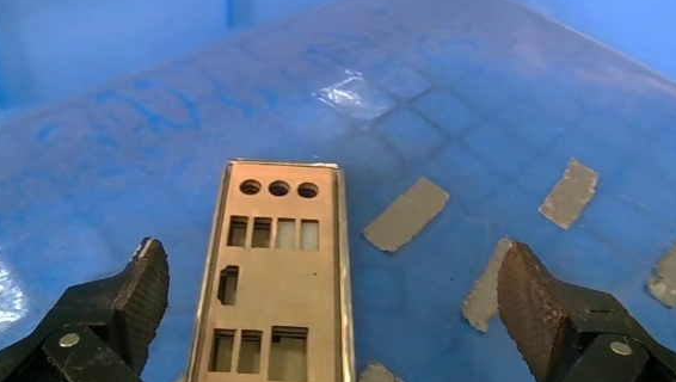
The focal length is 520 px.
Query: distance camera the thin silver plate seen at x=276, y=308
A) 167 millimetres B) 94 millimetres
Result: A)
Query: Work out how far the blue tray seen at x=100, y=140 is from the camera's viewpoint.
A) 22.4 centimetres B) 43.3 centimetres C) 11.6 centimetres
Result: A)
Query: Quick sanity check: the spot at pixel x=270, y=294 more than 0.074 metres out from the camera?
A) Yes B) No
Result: A)
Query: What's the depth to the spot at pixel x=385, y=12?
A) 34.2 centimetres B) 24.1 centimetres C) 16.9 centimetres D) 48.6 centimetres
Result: A)
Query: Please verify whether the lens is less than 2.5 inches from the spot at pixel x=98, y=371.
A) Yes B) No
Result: B)
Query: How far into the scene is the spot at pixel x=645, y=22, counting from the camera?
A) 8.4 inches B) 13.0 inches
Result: B)
